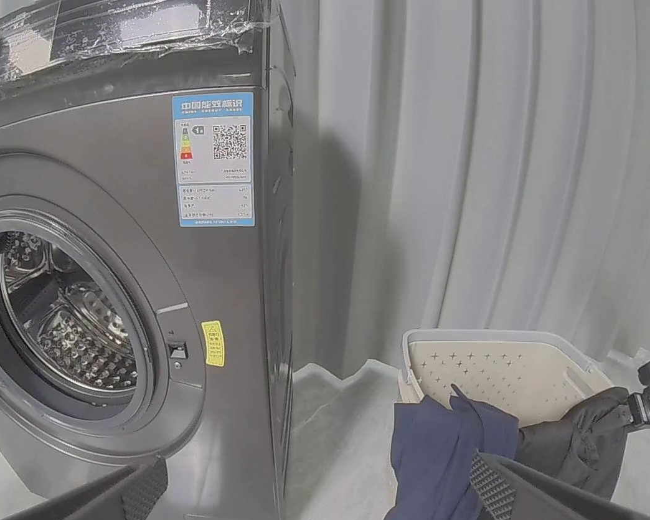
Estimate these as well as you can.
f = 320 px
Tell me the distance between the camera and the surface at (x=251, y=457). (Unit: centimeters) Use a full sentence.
Measured from the camera, the surface at (x=251, y=457) is 36.9 cm away.
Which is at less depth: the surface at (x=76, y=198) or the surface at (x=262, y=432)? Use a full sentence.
Comparing the surface at (x=76, y=198) and the surface at (x=262, y=432), the smaller distance from the camera belongs to the surface at (x=76, y=198).
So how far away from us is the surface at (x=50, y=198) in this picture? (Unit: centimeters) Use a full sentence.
Seen from the camera, the surface at (x=50, y=198) lies at a depth of 26.5 cm.
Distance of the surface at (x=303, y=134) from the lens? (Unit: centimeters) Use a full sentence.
The surface at (x=303, y=134) appears at a camera distance of 76.5 cm.
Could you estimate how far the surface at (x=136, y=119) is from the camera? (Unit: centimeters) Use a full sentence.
The range from the camera to the surface at (x=136, y=119) is 23.7 cm.
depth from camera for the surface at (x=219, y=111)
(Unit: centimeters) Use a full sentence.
From the lens, the surface at (x=219, y=111) is about 24.1 cm away.
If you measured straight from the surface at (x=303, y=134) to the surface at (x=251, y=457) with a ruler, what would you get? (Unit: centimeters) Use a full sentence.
The vector from the surface at (x=303, y=134) to the surface at (x=251, y=457) has a length of 69.0 cm.
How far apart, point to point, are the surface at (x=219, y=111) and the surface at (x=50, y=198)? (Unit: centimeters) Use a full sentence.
The actual distance between the surface at (x=219, y=111) and the surface at (x=50, y=198) is close to 20.2 cm.
